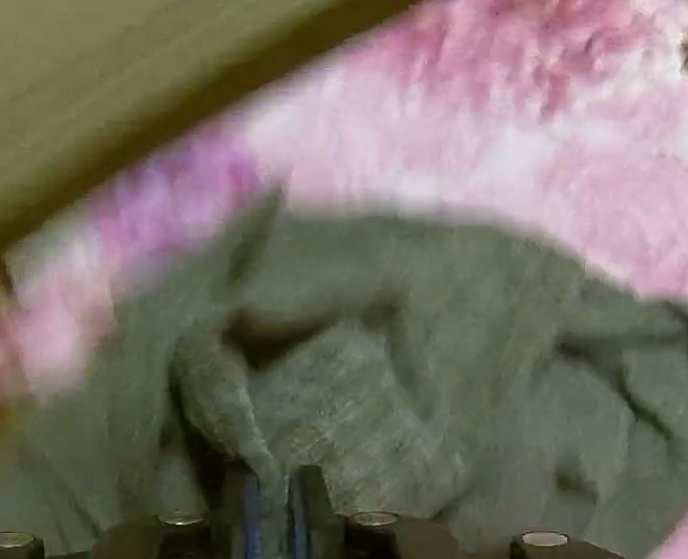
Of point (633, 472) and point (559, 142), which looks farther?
point (559, 142)

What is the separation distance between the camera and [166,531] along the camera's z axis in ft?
0.308

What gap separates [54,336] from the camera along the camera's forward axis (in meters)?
0.444

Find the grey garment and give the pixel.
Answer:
[379,366]

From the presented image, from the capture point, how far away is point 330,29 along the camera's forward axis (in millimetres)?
1603

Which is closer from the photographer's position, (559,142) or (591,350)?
(591,350)

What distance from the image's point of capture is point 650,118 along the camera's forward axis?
0.478 metres

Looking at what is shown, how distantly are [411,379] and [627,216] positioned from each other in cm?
19.1

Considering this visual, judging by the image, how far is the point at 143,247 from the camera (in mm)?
484

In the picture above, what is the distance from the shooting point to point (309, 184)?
0.499 meters

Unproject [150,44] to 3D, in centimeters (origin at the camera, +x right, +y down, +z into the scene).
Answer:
(-34.5, -42.9, 135.1)

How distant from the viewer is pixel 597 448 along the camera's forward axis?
0.308 meters

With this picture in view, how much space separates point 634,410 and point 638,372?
0.018 metres

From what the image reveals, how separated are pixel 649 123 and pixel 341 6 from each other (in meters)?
1.255

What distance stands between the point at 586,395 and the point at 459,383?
5.9cm

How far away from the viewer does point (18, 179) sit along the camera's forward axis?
1.276 m

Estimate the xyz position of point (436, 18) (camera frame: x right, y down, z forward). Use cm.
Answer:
(7.7, -21.2, 61.3)
